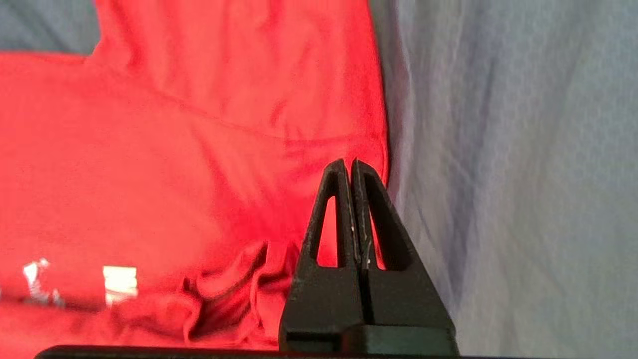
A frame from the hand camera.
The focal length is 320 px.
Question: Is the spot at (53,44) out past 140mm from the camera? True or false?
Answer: true

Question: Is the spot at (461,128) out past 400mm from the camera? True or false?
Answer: false

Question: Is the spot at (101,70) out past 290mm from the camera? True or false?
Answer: false

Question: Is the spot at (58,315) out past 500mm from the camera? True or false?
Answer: false

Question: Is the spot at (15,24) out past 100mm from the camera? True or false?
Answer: true

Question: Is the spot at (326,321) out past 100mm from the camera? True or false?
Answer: false

